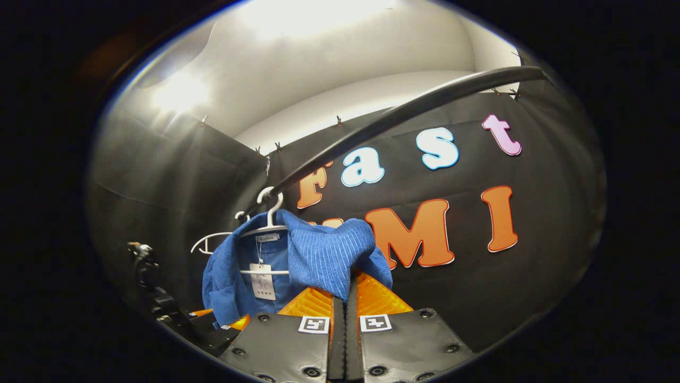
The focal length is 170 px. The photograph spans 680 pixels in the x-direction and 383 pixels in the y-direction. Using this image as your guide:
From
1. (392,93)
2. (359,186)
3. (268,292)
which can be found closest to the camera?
(268,292)

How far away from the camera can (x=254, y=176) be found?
43.16 inches

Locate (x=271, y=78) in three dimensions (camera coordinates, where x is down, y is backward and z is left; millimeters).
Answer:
(-1524, -1403, 804)

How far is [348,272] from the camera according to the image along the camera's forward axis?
4.34 inches

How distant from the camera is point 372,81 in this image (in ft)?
5.013

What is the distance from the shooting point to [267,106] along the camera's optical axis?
5.944 feet

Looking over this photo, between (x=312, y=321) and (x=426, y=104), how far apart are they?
0.181 meters

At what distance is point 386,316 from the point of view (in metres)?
0.061

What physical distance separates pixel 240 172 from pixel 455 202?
1.240 meters

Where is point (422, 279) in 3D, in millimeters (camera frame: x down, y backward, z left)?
(401, -575, -344)

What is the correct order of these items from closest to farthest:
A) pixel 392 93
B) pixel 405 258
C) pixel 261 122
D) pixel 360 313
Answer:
1. pixel 360 313
2. pixel 405 258
3. pixel 392 93
4. pixel 261 122

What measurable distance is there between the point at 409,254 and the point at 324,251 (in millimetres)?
619

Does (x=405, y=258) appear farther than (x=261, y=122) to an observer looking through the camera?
No

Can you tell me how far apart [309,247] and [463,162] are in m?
0.765

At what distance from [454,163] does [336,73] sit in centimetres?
177.3

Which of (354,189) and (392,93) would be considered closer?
(354,189)

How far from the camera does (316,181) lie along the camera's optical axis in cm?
93.2

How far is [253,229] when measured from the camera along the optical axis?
0.323 meters

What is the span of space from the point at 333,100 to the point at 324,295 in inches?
78.53

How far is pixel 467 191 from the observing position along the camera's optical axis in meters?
0.566

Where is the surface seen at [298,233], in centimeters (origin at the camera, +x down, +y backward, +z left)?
(4.2, -15.5, 4.0)

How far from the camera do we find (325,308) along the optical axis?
7.9 centimetres

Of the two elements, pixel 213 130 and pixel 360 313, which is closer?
pixel 360 313
